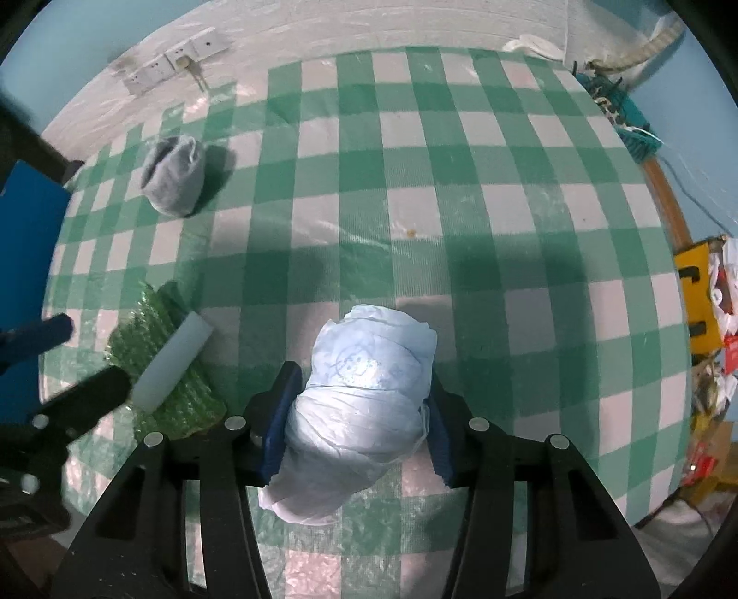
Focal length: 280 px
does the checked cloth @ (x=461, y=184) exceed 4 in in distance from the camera Yes.
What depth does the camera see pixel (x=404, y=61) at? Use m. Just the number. 0.177
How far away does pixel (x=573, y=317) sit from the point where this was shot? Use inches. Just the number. 5.1
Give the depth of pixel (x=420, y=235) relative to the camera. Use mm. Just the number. 158
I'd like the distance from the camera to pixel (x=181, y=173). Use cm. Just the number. 15.2
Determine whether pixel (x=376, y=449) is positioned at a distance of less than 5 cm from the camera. No.
